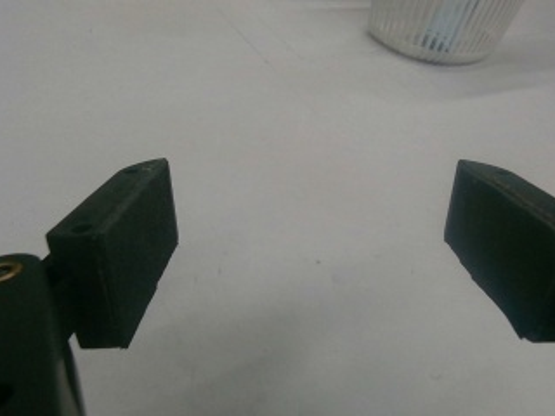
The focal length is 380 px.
As for the spot at pixel (30, 40) and the spot at pixel (474, 177), the farther away is the spot at pixel (30, 40).
Comparing how far the spot at pixel (344, 70) and the spot at pixel (391, 217) are from the camera, the nearer is the spot at pixel (391, 217).
The camera depth at the spot at pixel (389, 224) is 184 mm.
